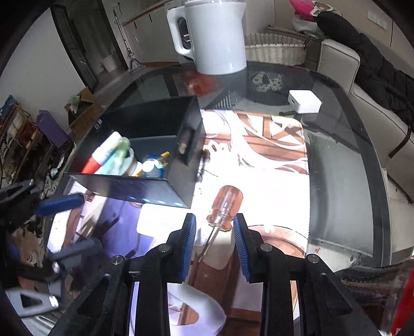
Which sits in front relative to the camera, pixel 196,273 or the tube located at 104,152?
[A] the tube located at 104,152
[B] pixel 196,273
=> B
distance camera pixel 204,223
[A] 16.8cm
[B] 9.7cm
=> A
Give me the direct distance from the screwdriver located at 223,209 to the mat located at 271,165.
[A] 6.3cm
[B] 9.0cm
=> B
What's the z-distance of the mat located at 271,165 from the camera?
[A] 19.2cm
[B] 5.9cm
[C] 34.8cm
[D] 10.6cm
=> A
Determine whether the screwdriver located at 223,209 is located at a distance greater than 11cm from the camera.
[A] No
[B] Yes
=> B
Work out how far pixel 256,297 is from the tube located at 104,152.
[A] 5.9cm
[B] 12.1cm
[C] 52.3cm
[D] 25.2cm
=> D
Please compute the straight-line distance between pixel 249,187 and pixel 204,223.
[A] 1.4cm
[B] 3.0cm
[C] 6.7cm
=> C
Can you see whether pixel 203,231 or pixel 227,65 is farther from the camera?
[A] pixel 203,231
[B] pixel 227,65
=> B
